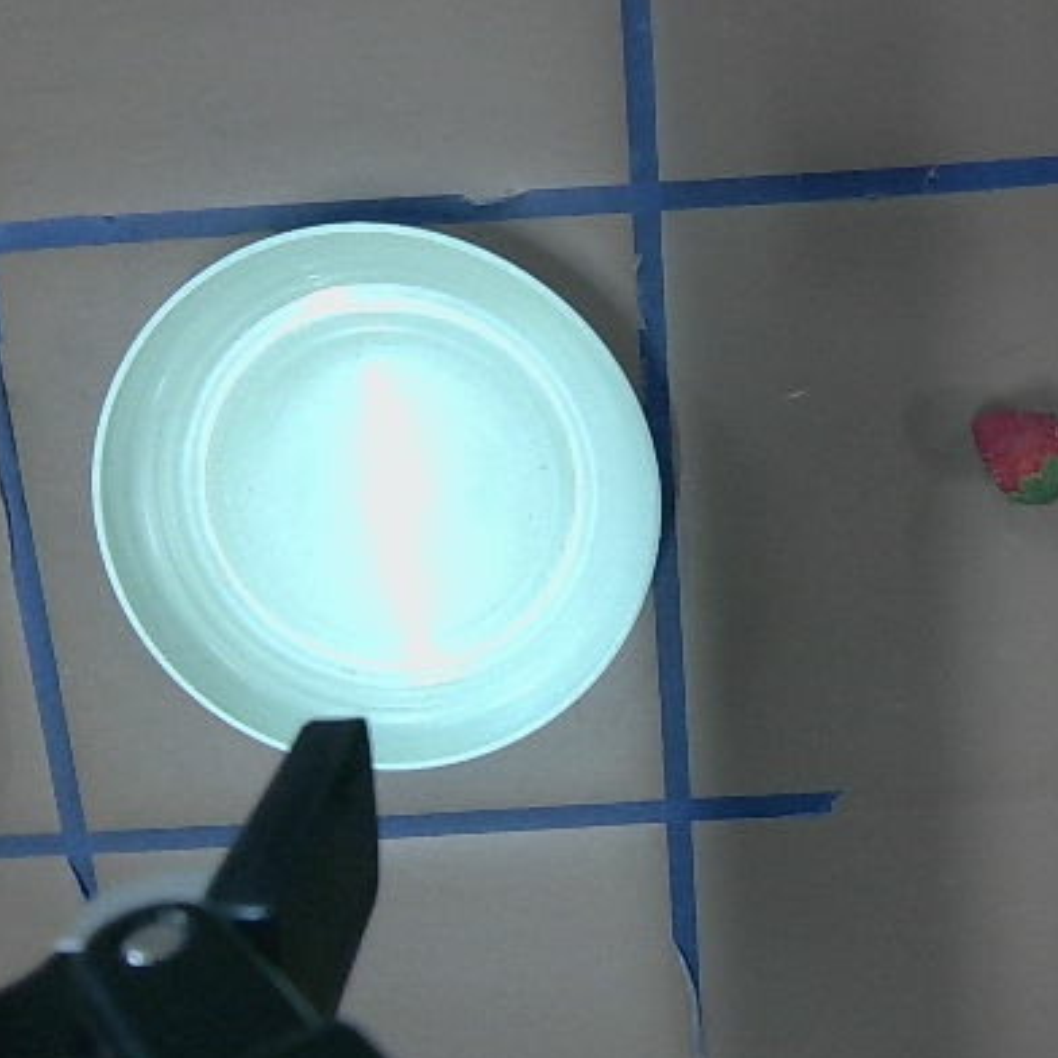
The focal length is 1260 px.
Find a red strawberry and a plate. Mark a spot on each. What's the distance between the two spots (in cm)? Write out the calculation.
Red strawberry: at (1029, 449), depth: about 43.7 cm
Plate: at (376, 487), depth: about 45.8 cm
Offset across the image: about 23.1 cm
Depth offset = 45.8 - 43.7 = 2.1 cm
Distance = sqrt(offset across the image^2 + depth offset^2) = sqrt(23.1^2 + 2.1^2) = 23.2 cm
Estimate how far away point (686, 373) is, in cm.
45.6
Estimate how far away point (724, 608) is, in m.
0.477
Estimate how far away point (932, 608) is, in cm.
47.8
